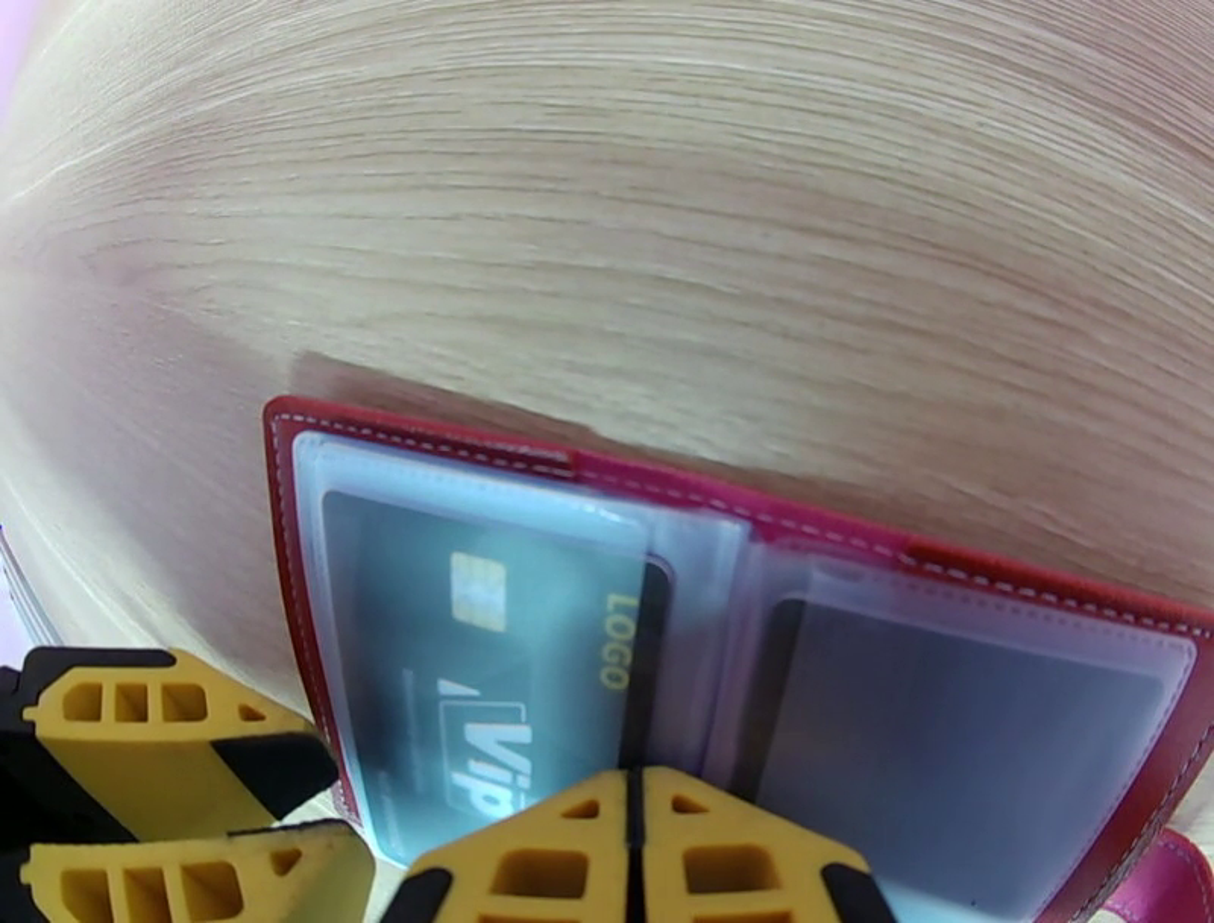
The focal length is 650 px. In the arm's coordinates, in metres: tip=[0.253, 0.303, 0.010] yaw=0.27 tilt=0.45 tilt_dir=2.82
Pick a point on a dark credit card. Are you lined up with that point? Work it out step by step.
Dark credit card: at (456, 653)
Going straight down, the gripper lands at: (659, 773)
Offset right in the image ≈ -0.028 m
Offset up in the image ≈ 0.022 m
Image right, in the arm's axes = (cos(yaw), sin(yaw)) = (cos(0.27), sin(0.27)) = (0.964, 0.267)
Image up, in the arm's axes = (-sin(yaw), cos(yaw)) = (-0.267, 0.964)
Move = offset right · image right + offset up · image up = -0.028 · (0.964, 0.267) + 0.022 · (-0.267, 0.964) = (-0.033, 0.014) m
Target = tip + move = (0.253, 0.303) + (-0.033, 0.014) = (0.220, 0.317) m
Distance to move = √((-0.033)² + 0.014²) = 0.036 m
Lined up (within 0.02 m)? 0.036 ≥ 0.02, so no
